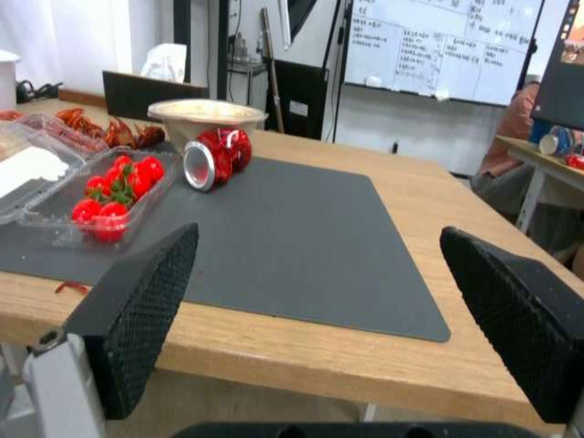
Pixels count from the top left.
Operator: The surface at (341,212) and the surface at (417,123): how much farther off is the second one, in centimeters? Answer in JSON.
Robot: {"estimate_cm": 245.2}
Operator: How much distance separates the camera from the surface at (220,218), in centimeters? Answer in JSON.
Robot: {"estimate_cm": 38.6}
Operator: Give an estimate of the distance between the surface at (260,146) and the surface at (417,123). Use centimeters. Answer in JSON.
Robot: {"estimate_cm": 263.5}
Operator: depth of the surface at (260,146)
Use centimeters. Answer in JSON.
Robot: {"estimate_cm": 69.8}
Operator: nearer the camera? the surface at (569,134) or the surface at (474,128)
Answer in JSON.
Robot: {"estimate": "surface at (569,134)"}
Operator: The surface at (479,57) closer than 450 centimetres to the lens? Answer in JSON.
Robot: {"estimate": true}
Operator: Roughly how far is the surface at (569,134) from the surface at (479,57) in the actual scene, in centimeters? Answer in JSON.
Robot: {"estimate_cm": 159.3}
